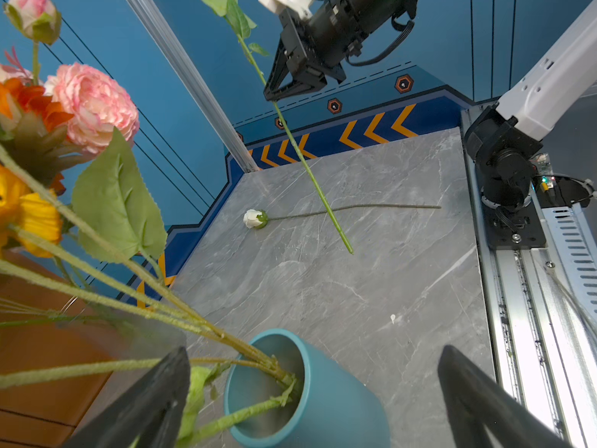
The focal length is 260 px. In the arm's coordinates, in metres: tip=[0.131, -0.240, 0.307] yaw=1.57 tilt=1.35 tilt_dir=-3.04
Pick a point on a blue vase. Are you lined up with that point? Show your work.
Blue vase: at (337, 416)
Spot straight below the gripper: below the image
Gap right in the image ≈ -0.036 m
Gap up in the image ≈ 0.016 m
Image right, in the arm's axes = (cos(yaw), sin(yaw)) = (cos(1.57), sin(1.57)) = (0.001, 1.000)
Image up, in the arm's axes = (-sin(yaw), cos(yaw)) = (-1.000, 0.001)
Move = gap right × image right + gap up × image up = -0.036 × (0.001, 1.000) + 0.016 × (-1.000, 0.001) = (-0.016, -0.036) m
New position = tip + move = (0.131, -0.240) + (-0.016, -0.036) = (0.115, -0.276) m
Length of the move = √((-0.016)² + (-0.036)²) = 0.039 m
Lined up (within 0.02 m)? 0.039 ≥ 0.02, so no
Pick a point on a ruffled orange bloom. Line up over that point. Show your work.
Ruffled orange bloom: at (20, 208)
Spot straight below the gripper: below the image
Gap right in the image ≈ -0.154 m
Gap up in the image ≈ 0.078 m
Image right, in the arm's axes = (cos(yaw), sin(yaw)) = (cos(1.57), sin(1.57)) = (0.001, 1.000)
Image up, in the arm's axes = (-sin(yaw), cos(yaw)) = (-1.000, 0.001)
Move = gap right × image right + gap up × image up = -0.154 × (0.001, 1.000) + 0.078 × (-1.000, 0.001) = (-0.078, -0.154) m
New position = tip + move = (0.131, -0.240) + (-0.078, -0.154) = (0.053, -0.394) m
Length of the move = √((-0.078)² + (-0.154)²) = 0.173 m
Lined up before the move (within 0.02 m)? 0.173 ≥ 0.02, so no
